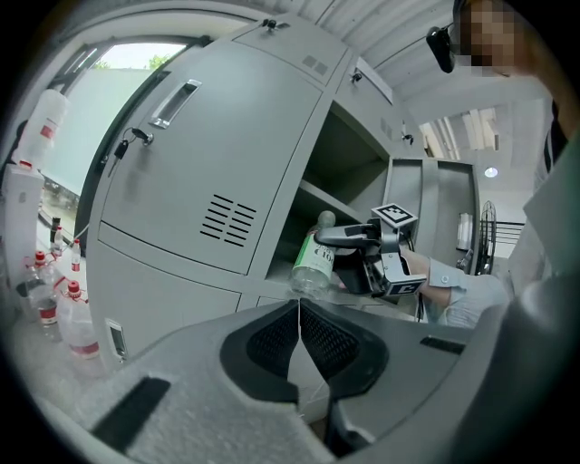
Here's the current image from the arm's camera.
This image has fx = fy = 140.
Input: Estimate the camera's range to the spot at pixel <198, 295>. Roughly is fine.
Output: Depth: 17 centimeters.
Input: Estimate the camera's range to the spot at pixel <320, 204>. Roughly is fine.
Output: Depth: 36 centimeters.
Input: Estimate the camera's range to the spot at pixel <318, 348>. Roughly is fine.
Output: Depth: 8 centimeters.
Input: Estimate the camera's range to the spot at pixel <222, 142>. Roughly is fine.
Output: Depth: 17 centimeters.
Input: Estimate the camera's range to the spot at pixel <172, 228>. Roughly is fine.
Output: Depth: 15 centimeters.
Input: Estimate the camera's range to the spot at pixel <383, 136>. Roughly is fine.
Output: Depth: 33 centimeters.
